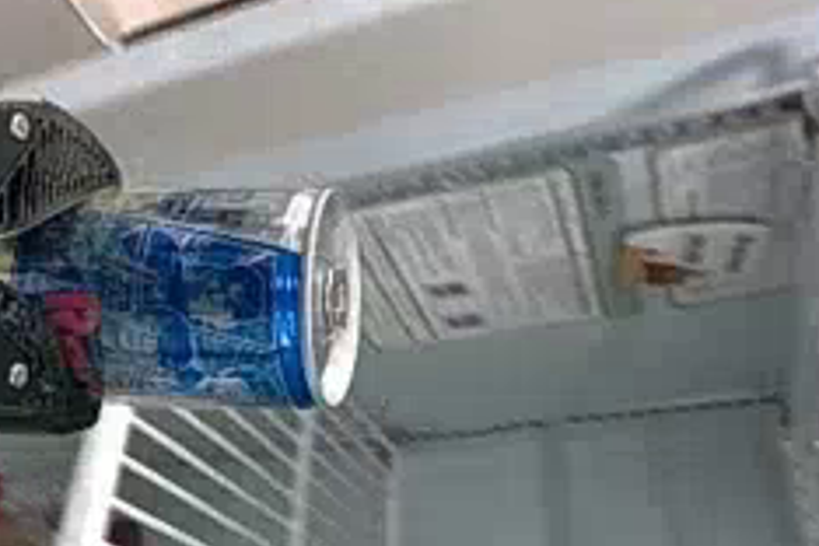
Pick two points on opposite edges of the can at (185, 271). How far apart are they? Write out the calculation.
True span ≈ 4.9 cm
Edge pixels: (185, 194), (185, 397)
Span in the image = 397 − 194 = 203 px
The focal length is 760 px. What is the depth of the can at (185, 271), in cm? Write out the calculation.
Distance = focal length × true span / span in the image = 760 × 4.9 / 203 = 18.3 cm
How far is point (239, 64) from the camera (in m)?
0.315
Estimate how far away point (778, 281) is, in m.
0.406
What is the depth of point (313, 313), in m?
0.175
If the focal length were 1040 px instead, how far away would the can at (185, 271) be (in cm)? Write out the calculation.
Distance = focal length × true span / span in the image = 1040 × 4.9 / 203 = 25.1 cm
